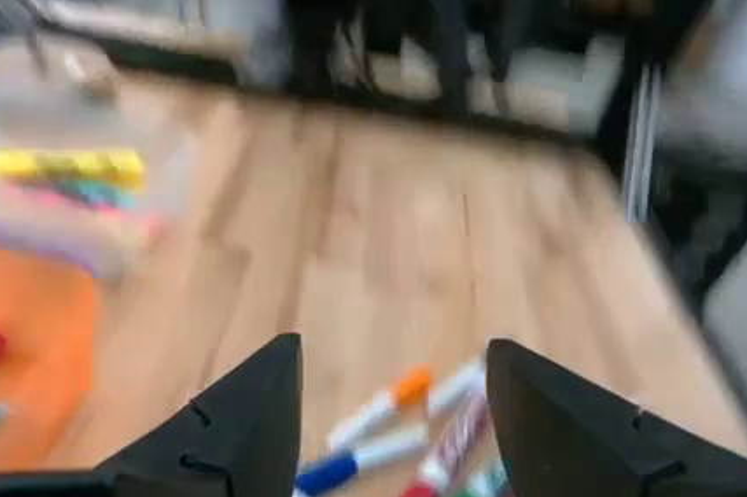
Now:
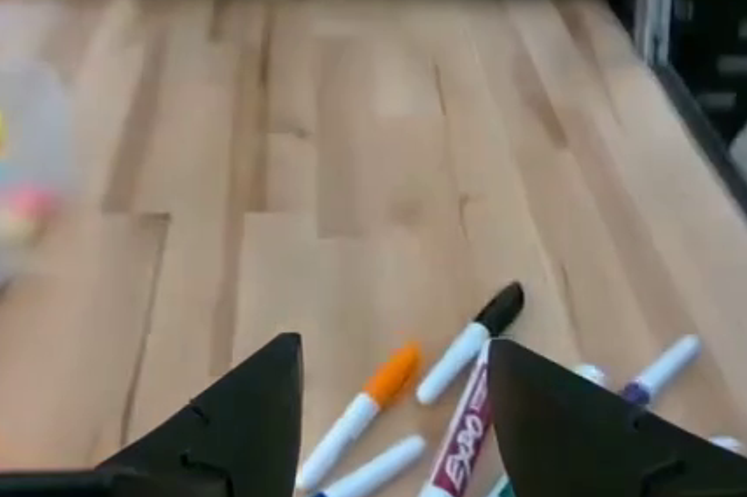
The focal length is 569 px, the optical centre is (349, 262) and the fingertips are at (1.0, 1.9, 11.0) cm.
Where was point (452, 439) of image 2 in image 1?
[452, 436]
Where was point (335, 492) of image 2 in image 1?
[360, 454]
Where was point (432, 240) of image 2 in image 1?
[451, 308]
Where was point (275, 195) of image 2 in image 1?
[331, 255]
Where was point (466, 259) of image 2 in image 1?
[473, 323]
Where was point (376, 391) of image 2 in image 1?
[396, 394]
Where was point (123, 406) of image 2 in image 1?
[200, 376]
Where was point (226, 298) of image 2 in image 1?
[287, 318]
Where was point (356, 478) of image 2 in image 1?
[376, 449]
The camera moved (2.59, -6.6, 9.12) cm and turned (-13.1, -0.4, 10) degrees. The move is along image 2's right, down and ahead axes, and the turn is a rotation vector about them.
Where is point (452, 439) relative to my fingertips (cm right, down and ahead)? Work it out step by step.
In image 1: (452, 436)
Lens distortion: small
With the camera's turn undone = (452, 436) rotated by (13.1, 0.4, -10) degrees = (469, 282)
Disparity in y = 282 - 439 = -157 px
Pixels from centre = 282 - 262 = 20 px
Depth = (focal length * move down - pixels from centre * move ahead) / disparity = (569 * (-6.6) - 20 * 9.12) / (-157) = (-3755.4 - 182.4) / (-157) = -3937.8 / (-157) = 25.1 cm
Right of the camera = (x - centre x) * depth / focal length = (452 - 349) * 25.1 / 569 = 4.5 cm
Down from the camera = (y - centre y) * depth / focal length = (439 - 262) * 25.1 / 569 = 7.8 cm
From the fingertips = (right, down, depth) - fingertips = (4.5, 7.8, 25.1) - (1.0, 1.9, 11.0) = (3.5, 5.9, 14.1) cm
Would the fingertips close on that exact spot? no
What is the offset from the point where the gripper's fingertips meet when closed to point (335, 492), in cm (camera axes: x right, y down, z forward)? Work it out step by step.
In image 1: (360, 454)
Lens distortion: small
With the camera's turn undone = (360, 454) rotated by (13.1, 0.4, -10) degrees = (384, 313)
Disparity in y = 313 - 492 = -179 px
Pixels from centre = 313 - 262 = 51 px
Depth = (focal length * move down - pixels from centre * move ahead) / disparity = (569 * (-6.6) - 51 * 9.12) / (-179) = (-3755.4 - 465.12) / (-179) = -4220.52 / (-179) = 23.6 cm
Right of the camera = (x - centre x) * depth / focal length = (335 - 349) * 23.6 / 569 = -0.6 cm
Down from the camera = (y - centre y) * depth / focal length = (492 - 262) * 23.6 / 569 = 9.5 cm
From the fingertips = (right, down, depth) - fingertips = (-0.6, 9.5, 23.6) - (1.0, 1.9, 11.0) = (-1.6, 7.6, 12.6) cm
Would the fingertips close on that exact spot? no
